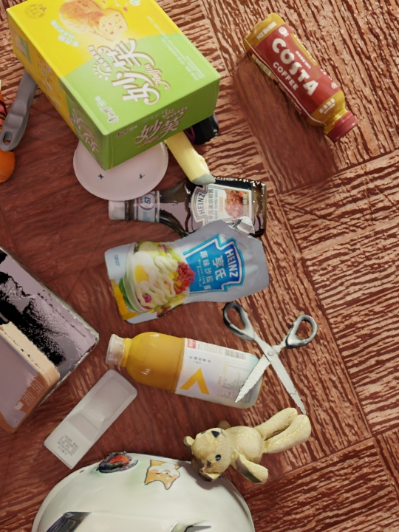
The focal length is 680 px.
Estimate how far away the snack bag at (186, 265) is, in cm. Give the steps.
Edge pixels: (112, 289), (264, 250)
Actual span ~ 19.1 cm
Apparent span = sqrt((264 - 112)**2 + (289 - 250)**2) = 157 px
Distance = focal length * actual span / apparent span = 680 * 19.1 / 157 = 82.7 cm
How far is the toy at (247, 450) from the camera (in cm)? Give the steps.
Edge pixels: (190, 452), (311, 427)
Actual span ~ 14.8 cm
Apparent span = sqrt((311 - 190)**2 + (452 - 427)**2) = 124 px
Distance = focal length * actual span / apparent span = 680 * 14.8 / 124 = 81.2 cm
